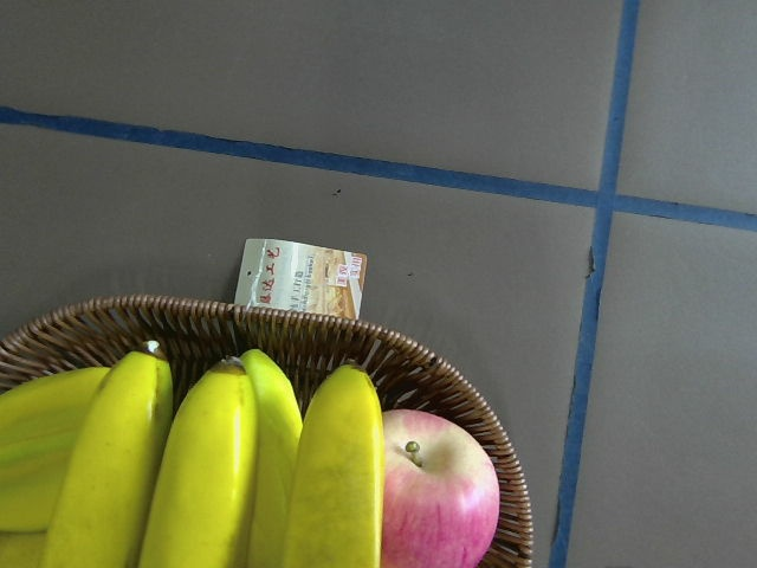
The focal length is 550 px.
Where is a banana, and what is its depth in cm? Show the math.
Position in the image: (337, 490)
Opposite edges: (296, 465), (383, 469)
Size in the image = √((383 - 296)² + (469 - 465)²) = 87 px
Real size ≈ 2.9 cm
Distance from the camera = focal length × real size / size in the image = 550 × 2.9 / 87 = 18.3 cm
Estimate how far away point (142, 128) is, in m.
0.321
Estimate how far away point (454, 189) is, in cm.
32.4
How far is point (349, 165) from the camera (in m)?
0.323
